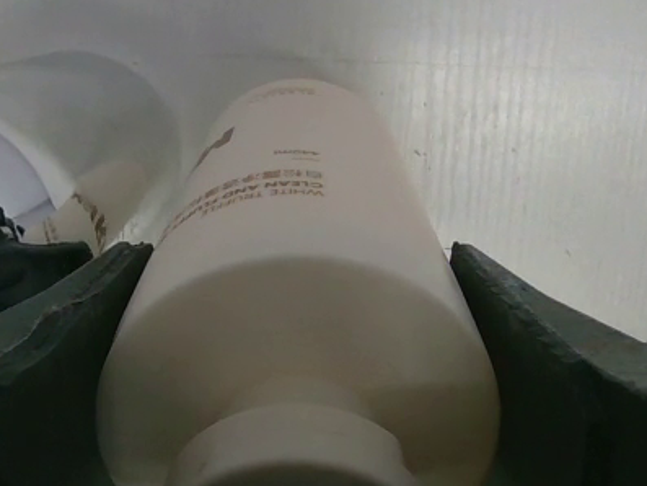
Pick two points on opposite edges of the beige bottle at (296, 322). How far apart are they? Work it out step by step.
True span ≈ 5.6 cm
Edges: (123, 322), (473, 322)
Span in the image = 473 − 123 = 350 px
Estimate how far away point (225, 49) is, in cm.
23.9
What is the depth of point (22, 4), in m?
0.236
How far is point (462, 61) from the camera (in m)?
0.239
